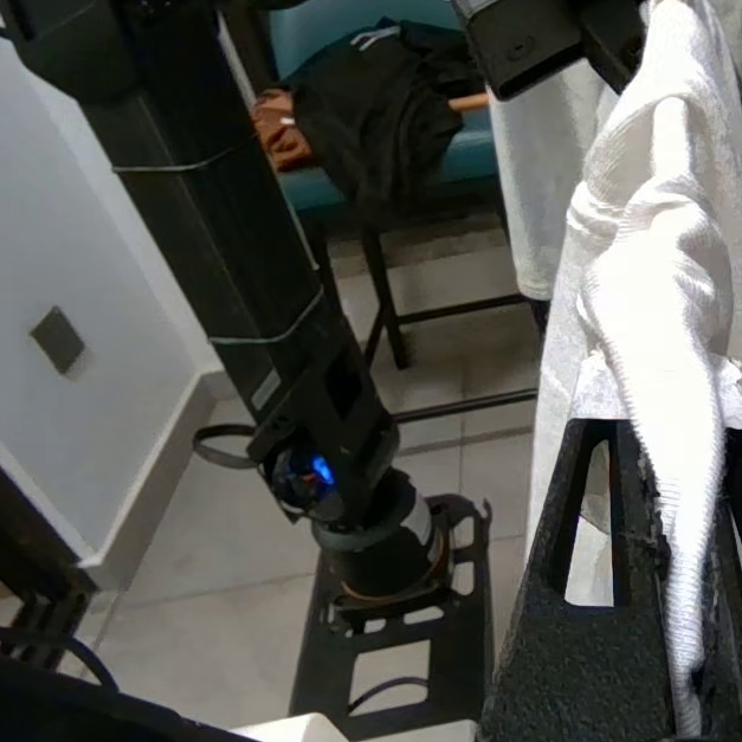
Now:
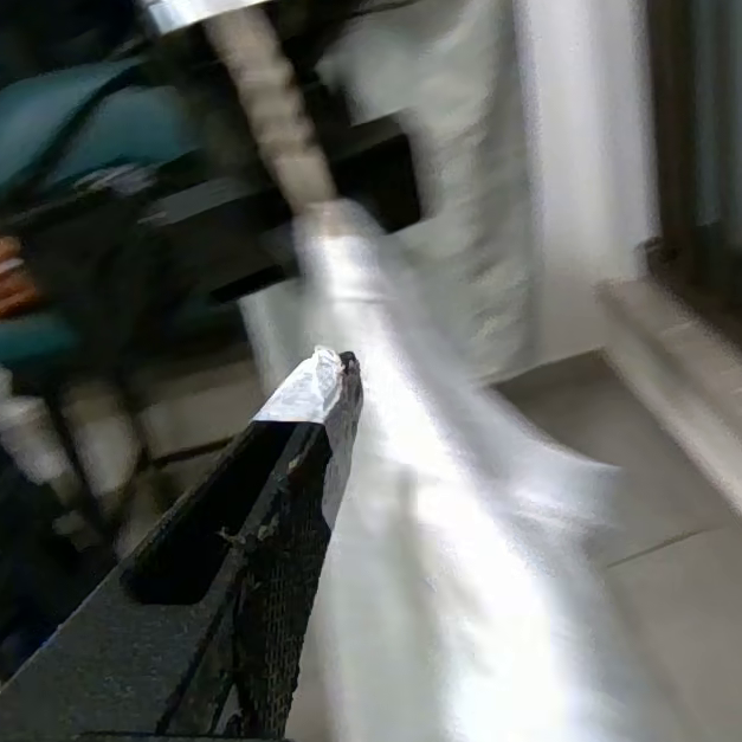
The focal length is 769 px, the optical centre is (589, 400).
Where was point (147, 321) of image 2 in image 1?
[402, 182]
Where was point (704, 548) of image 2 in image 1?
out of view
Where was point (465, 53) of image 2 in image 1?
out of view
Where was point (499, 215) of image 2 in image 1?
out of view
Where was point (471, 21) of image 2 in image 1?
out of view
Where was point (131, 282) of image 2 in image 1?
[392, 142]
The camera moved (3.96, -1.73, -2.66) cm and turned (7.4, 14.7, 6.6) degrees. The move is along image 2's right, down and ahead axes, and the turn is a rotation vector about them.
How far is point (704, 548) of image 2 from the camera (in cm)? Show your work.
Match in image 1: out of view, so can't triangulate
Depth ≈ 128.1 cm
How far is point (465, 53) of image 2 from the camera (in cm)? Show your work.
Match in image 1: out of view, so can't triangulate
Depth ≈ 85.7 cm
